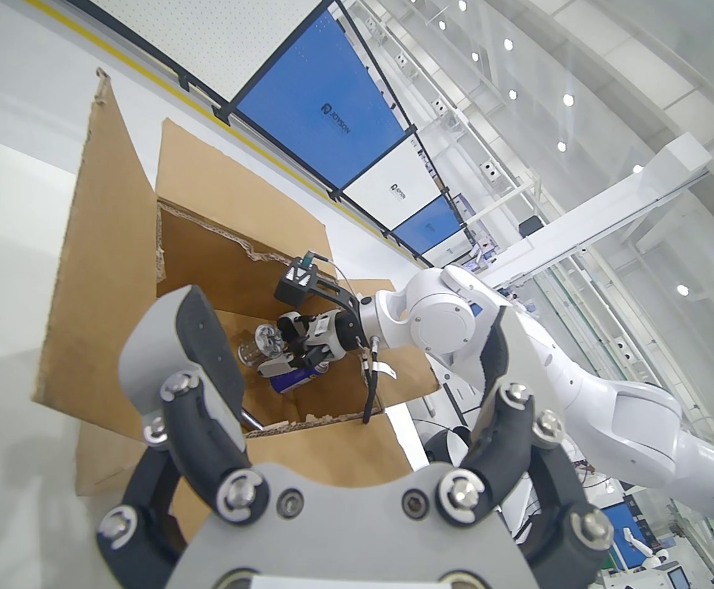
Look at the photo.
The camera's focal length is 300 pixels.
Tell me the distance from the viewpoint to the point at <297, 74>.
212.3 centimetres

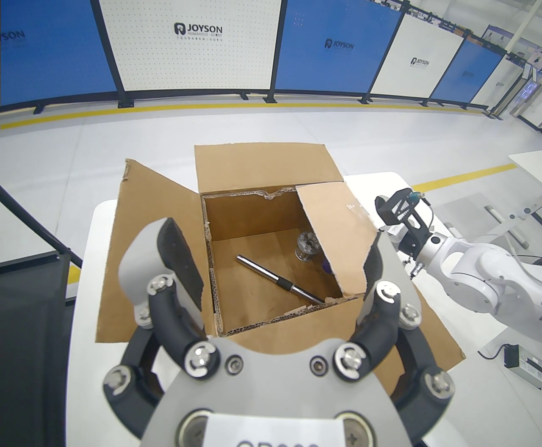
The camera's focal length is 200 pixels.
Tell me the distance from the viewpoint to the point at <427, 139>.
244.4 centimetres

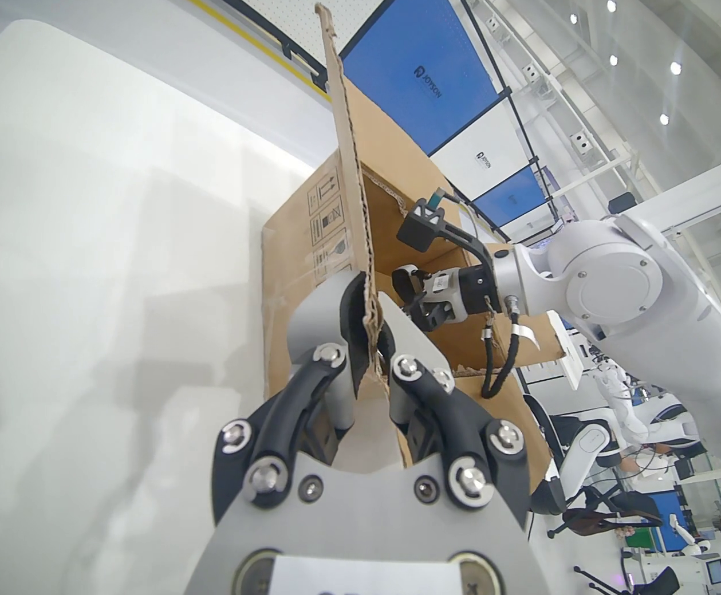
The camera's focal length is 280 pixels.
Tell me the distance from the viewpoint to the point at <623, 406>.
136.3 centimetres

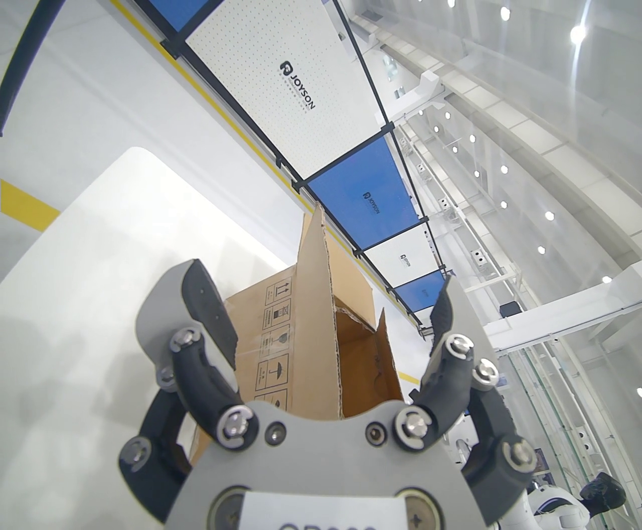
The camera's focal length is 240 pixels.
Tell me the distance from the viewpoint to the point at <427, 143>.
794.3 centimetres

